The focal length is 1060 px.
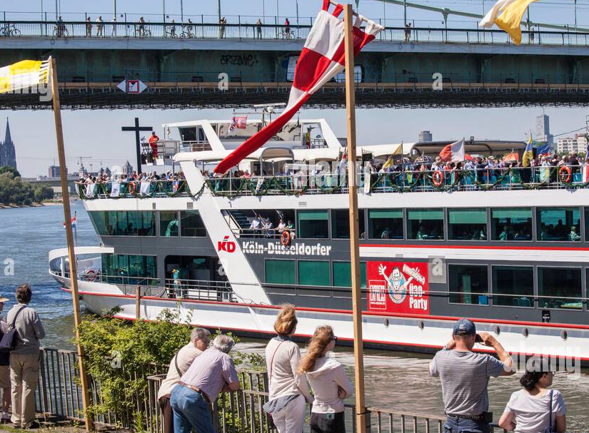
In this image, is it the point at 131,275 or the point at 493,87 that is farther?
the point at 493,87

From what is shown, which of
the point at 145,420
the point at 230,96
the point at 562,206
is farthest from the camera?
the point at 230,96

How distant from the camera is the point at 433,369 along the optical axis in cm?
827

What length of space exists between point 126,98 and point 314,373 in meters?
44.6

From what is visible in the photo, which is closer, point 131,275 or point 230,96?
point 131,275

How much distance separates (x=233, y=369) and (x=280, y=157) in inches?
954

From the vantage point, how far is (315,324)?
28.2 m

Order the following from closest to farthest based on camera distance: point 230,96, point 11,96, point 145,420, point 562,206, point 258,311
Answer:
point 145,420 → point 562,206 → point 258,311 → point 11,96 → point 230,96

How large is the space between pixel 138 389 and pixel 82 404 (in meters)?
2.54

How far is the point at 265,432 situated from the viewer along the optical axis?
995 centimetres

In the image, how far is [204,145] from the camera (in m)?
34.6

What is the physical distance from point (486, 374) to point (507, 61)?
5107 centimetres

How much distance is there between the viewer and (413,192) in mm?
27125

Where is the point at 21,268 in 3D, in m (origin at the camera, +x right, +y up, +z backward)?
(-16.51, -3.15, -64.95)

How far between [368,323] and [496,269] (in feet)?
13.4

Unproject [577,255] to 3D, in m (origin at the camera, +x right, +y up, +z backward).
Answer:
(6.54, -0.91, -24.31)

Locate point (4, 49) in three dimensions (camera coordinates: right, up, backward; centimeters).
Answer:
(-1282, 739, -4739)

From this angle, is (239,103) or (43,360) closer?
(43,360)

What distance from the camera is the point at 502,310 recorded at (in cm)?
2559

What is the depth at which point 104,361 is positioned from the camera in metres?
11.3

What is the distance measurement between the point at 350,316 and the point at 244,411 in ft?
60.1

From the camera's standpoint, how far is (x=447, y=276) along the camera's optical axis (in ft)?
87.6

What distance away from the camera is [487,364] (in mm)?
8189
